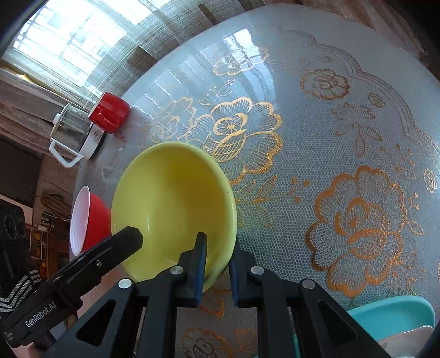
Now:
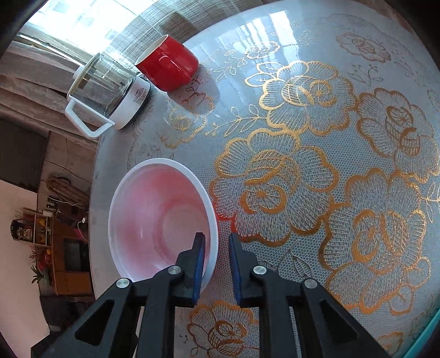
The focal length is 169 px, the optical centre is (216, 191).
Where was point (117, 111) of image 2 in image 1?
[83, 148]
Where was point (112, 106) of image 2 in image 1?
[80, 143]
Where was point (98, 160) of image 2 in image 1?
[76, 182]
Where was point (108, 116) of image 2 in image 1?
[78, 151]
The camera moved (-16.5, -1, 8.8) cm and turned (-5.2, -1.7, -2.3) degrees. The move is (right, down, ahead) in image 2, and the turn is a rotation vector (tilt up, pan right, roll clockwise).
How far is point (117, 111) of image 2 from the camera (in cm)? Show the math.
Same point in image 1: (83, 148)
Lens distortion: too large to triangulate
Depth: about 27.2 cm
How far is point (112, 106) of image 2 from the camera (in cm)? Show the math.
Same point in image 1: (80, 143)
Lens distortion: too large to triangulate
Depth: about 27.8 cm
